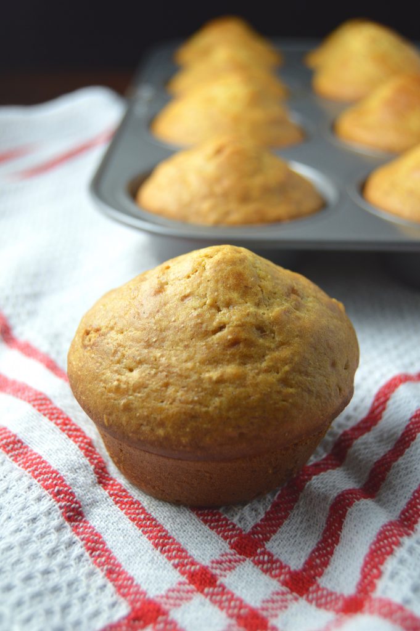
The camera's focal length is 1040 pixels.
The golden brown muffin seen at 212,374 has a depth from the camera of 28.2cm.
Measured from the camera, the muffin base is 29.0cm away.
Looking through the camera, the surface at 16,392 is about 34.8cm away.
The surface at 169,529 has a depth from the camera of 29.5cm.
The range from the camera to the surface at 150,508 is 30.2cm.
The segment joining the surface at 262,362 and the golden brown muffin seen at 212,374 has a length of 1.5cm.
